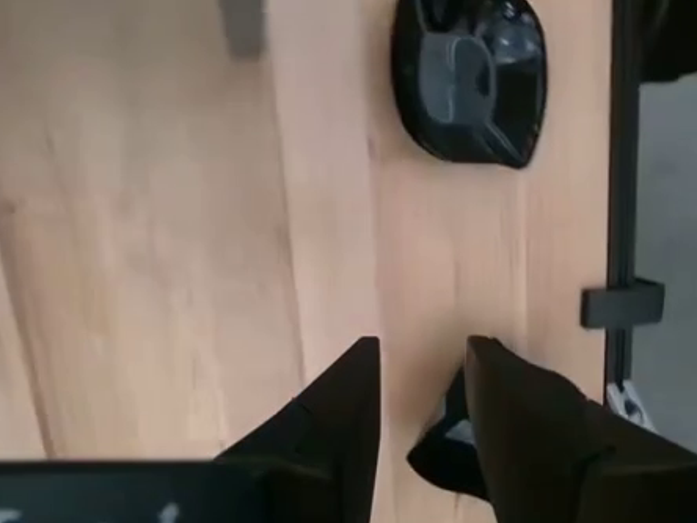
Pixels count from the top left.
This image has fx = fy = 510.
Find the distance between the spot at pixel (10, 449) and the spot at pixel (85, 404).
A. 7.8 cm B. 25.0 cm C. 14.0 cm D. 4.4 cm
D
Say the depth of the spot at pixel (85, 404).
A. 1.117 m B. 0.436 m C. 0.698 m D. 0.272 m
D
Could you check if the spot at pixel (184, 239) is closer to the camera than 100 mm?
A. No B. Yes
A
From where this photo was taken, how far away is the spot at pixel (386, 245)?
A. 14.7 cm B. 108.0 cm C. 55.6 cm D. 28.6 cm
D
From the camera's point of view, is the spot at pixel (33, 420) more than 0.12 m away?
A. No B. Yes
B
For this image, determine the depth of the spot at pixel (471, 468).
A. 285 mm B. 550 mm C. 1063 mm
A
